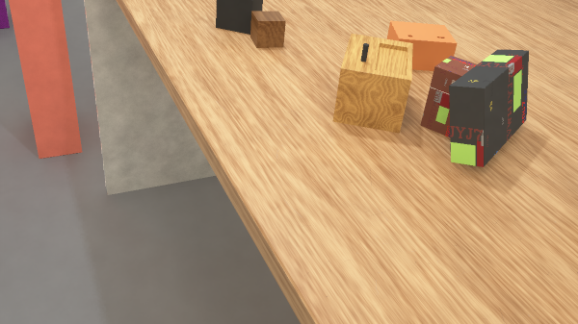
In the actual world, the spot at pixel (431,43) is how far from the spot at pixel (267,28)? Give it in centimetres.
25.7 cm
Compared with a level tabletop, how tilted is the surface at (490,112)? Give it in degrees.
74 degrees
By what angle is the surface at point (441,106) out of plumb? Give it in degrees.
0 degrees
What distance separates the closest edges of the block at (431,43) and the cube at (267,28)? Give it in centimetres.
17.3 cm
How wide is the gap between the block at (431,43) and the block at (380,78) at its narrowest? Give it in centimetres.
8.0 cm
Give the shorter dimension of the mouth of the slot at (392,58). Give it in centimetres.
3.9 cm
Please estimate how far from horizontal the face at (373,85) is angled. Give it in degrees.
90 degrees
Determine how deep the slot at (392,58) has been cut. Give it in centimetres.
0.6 cm
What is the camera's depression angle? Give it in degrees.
34 degrees
